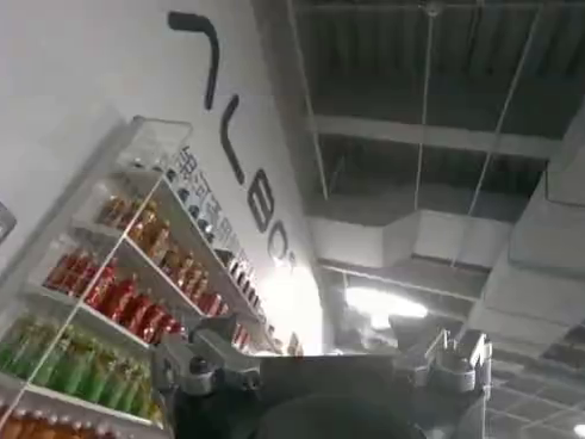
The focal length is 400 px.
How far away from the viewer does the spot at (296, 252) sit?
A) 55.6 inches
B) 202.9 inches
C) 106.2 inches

B

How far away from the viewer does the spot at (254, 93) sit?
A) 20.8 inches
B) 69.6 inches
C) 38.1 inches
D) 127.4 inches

D

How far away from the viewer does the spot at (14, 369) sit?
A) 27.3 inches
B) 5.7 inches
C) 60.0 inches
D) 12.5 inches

C

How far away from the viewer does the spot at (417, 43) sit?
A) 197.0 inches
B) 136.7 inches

B

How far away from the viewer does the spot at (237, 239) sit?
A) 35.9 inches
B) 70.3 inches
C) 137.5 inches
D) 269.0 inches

C

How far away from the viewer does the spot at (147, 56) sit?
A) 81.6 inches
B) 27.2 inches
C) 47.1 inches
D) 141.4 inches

A

